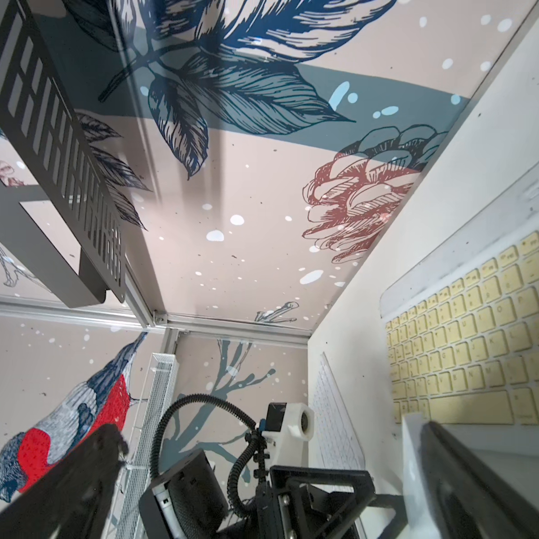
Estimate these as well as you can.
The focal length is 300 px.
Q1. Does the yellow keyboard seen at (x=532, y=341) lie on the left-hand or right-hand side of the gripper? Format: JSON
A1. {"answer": "right"}

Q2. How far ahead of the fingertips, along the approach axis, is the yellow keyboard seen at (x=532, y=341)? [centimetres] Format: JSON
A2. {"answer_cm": 7.9}

